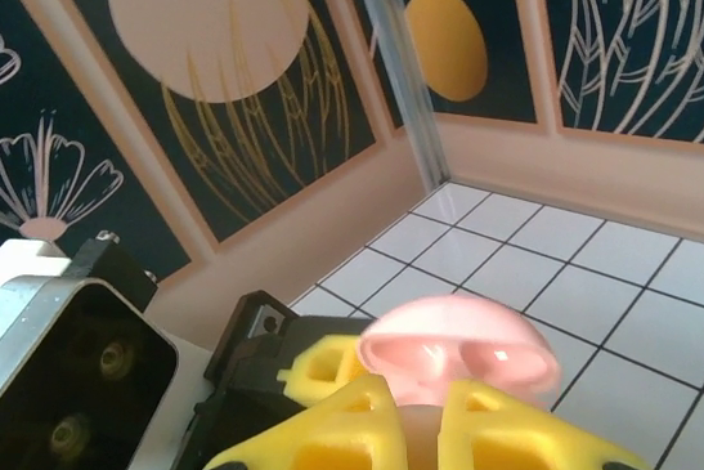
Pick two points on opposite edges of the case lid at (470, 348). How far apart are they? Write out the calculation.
Real size: about 4.5 cm
Endpoints: (358, 353), (547, 345)
Size in the image = sqrt((547 - 358)^2 + (353 - 345)^2) = 189 px
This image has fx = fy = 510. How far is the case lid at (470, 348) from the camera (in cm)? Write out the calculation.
Depth = focal length * real size / size in the image = 510 * 4.5 / 189 = 12.1 cm
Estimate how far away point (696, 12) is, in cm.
50.4
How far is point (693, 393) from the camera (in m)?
0.455
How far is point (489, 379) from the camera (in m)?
0.120
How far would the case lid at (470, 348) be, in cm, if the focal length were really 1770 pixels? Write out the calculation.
Depth = focal length * real size / size in the image = 1770 * 4.5 / 189 = 42.1 cm
